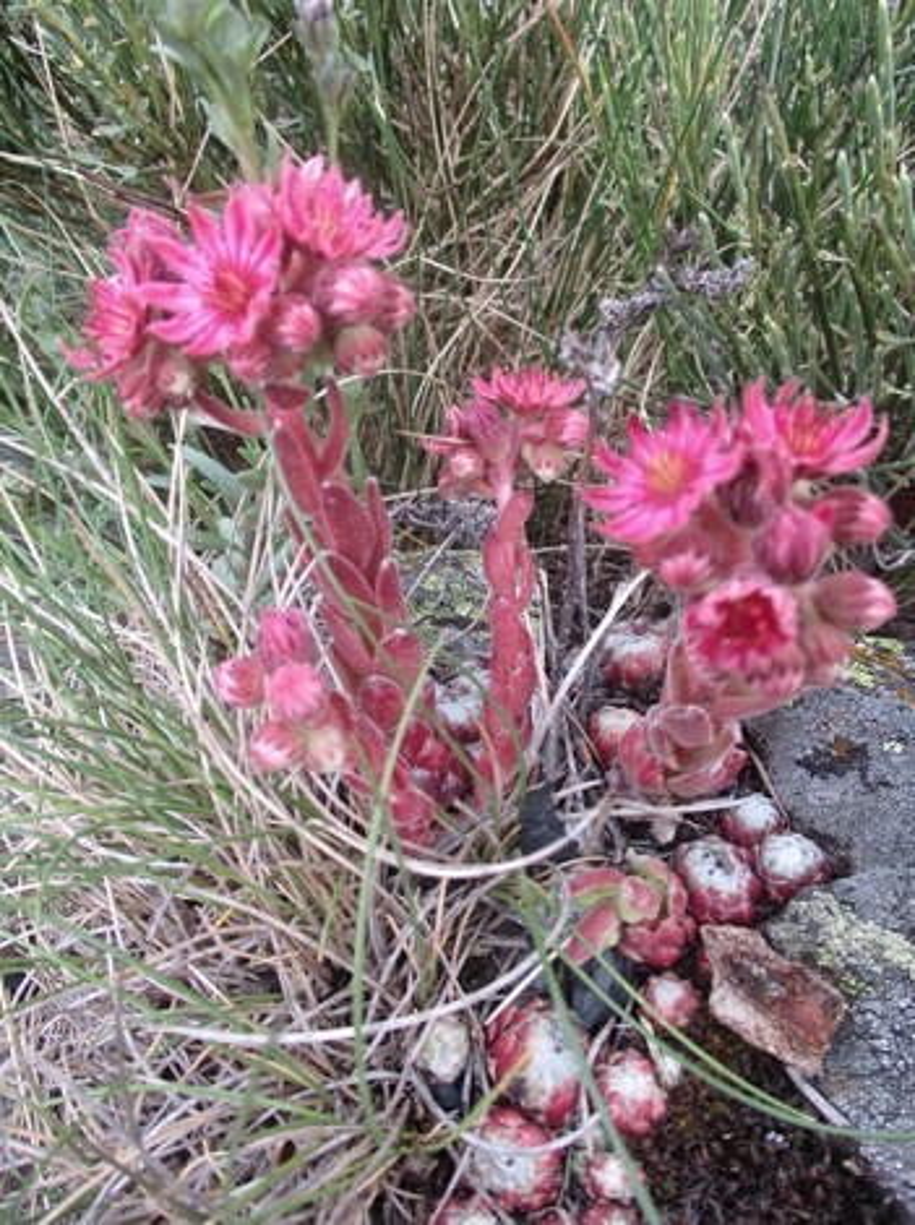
Between the pink flower @ 220,277 and the succulent rosette @ 632,913, the nearer to the camera turns out to be the pink flower.
From where the picture was taken, the reddish succulent rosette @ 538,1059 is about 24.4 centimeters away.
Looking through the camera, the unopened bud @ 791,546 is about 19.7 centimeters away.
The distance between the lens and pixel 814,853 is 26.7 centimeters.
Of the two, pixel 653,527 and pixel 759,230, the farther is pixel 759,230.
Relative to the camera, pixel 478,1036 sits at a depth of 25.1 centimeters.
